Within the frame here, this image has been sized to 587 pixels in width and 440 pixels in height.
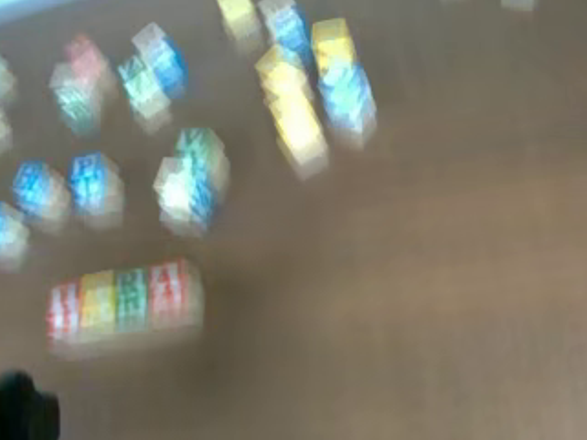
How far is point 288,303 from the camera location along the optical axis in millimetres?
453

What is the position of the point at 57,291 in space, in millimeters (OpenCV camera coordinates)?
(-206, 62, 538)

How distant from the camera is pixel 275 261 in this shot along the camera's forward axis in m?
0.47

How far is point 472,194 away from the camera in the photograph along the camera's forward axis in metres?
0.44

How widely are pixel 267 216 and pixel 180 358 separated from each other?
0.13 m

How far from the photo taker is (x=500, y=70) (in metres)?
0.48

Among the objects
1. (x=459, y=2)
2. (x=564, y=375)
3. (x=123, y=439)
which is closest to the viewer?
(x=564, y=375)

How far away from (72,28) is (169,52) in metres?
0.21

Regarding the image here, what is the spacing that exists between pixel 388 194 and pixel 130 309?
0.714 feet

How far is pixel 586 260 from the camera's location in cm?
38.9

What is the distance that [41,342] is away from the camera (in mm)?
518

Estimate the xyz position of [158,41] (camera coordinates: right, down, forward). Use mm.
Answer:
(-148, -198, 656)

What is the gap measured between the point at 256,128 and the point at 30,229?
24.2cm

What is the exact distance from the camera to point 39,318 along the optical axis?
0.53 metres

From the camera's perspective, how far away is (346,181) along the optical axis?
48.4cm

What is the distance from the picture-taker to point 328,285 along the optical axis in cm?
44.8

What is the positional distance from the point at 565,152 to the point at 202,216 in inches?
11.75

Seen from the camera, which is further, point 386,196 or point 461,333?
point 386,196

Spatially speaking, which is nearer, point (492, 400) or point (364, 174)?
point (492, 400)

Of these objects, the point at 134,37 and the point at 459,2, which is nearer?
the point at 459,2

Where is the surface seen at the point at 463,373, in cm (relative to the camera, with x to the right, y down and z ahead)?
(11.1, 10.0, 38.5)

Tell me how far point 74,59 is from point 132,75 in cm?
14.5

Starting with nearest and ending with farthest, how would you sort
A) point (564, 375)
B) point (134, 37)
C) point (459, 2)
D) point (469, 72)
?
point (564, 375) → point (469, 72) → point (459, 2) → point (134, 37)
